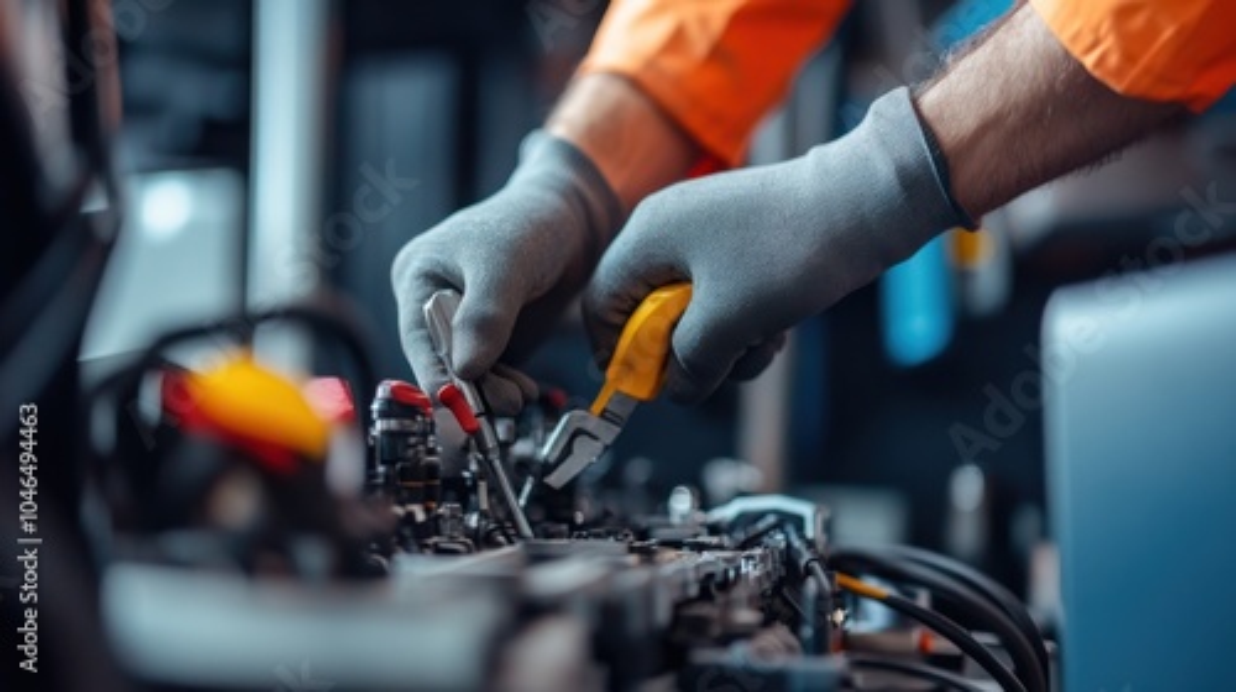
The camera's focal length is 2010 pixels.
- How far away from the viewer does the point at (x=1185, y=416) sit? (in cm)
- 119.2 centimeters
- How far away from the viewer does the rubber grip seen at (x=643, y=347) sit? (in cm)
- 113.1 centimeters
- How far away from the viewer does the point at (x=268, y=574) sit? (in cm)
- 73.6 centimeters
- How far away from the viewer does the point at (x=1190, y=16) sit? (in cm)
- 105.5 centimeters
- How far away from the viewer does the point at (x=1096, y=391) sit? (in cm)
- 123.6 centimeters
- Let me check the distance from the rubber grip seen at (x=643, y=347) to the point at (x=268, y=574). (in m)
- 0.427 meters
